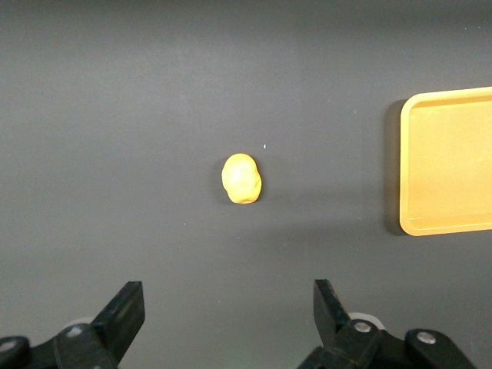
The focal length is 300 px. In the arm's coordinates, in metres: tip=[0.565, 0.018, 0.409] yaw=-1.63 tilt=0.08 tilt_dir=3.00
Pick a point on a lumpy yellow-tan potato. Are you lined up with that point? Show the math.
Lumpy yellow-tan potato: pixel (241, 180)
Going straight down, the gripper lands at: (244, 187)
Gap right in the picture ≈ -0.004 m
Gap up in the picture ≈ 0.013 m
Picture right, in the arm's axes = (cos(yaw), sin(yaw)) = (cos(-1.63), sin(-1.63)) = (-0.059, -0.998)
Picture up, in the arm's axes = (-sin(yaw), cos(yaw)) = (0.998, -0.059)
Move = gap right · picture right + gap up · picture up = -0.004 · (-0.059, -0.998) + 0.013 · (0.998, -0.059) = (0.013, 0.003) m
New position = tip + move = (0.565, 0.018) + (0.013, 0.003) = (0.578, 0.021) m
Length of the move = √(0.013² + 0.003²) = 0.013 m
Lined up (within 0.02 m)? 0.013 < 0.02, so yes
